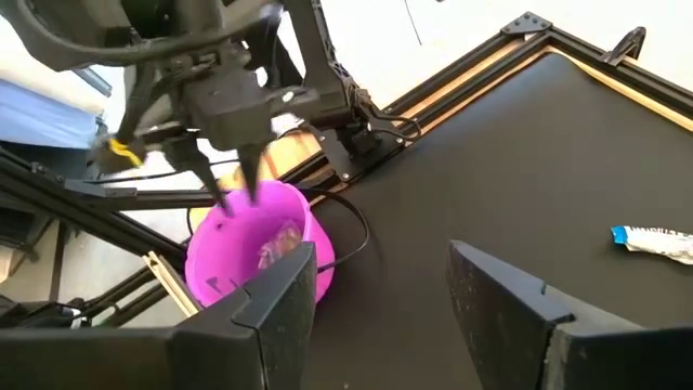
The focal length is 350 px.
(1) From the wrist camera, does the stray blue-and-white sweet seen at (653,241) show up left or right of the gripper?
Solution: That's right.
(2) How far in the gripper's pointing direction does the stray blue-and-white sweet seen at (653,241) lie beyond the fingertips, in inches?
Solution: Close to 9.7 in.
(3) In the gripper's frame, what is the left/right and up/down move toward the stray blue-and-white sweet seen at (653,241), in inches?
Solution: Go 12.7 in to the right and 5.0 in down.
